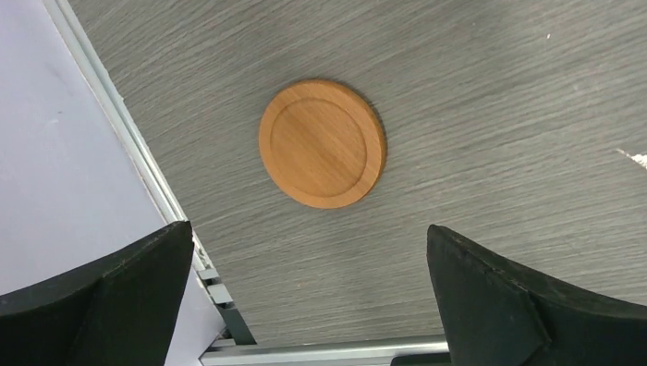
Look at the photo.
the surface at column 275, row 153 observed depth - 283 mm.
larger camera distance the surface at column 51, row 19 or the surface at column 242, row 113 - The surface at column 51, row 19.
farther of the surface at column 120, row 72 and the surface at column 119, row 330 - The surface at column 120, row 72.
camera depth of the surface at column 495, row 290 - 94 mm.
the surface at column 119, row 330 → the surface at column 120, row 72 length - 277 mm.
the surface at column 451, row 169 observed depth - 250 mm.
